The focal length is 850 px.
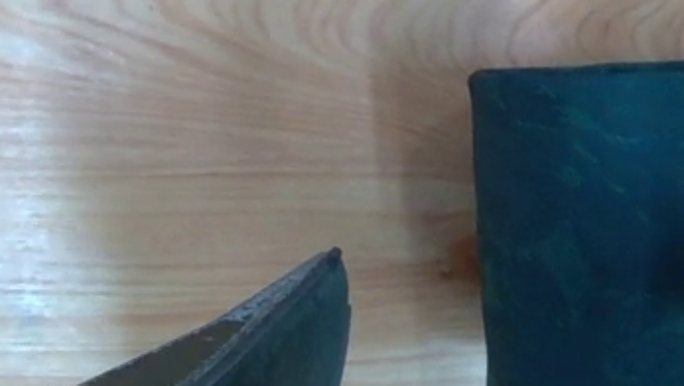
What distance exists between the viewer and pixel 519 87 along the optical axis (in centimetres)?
13.9

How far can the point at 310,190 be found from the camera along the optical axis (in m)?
0.18

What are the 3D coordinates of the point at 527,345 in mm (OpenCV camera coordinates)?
(32, 27, 146)

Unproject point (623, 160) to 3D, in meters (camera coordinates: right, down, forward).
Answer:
(0.046, -0.005, 0.135)

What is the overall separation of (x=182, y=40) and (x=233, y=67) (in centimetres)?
1.0

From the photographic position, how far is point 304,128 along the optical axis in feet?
0.59

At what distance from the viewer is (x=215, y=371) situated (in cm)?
9.8

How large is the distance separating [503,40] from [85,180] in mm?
87

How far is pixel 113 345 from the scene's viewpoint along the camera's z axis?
0.589 feet

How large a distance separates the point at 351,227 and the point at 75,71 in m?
0.06

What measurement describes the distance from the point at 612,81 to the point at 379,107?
59 millimetres

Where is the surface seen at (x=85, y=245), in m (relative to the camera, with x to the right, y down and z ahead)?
(-0.046, 0.010, 0.176)

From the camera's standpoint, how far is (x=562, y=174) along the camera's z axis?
0.14m

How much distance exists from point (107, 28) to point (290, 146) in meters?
0.04

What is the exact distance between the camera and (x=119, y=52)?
17.2 centimetres

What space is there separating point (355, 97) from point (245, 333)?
0.264ft

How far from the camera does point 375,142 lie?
181 mm

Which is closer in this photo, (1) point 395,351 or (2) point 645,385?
(2) point 645,385

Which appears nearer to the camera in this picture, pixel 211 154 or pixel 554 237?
pixel 554 237

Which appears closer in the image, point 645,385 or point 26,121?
point 645,385

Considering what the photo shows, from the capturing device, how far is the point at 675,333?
14.0 centimetres
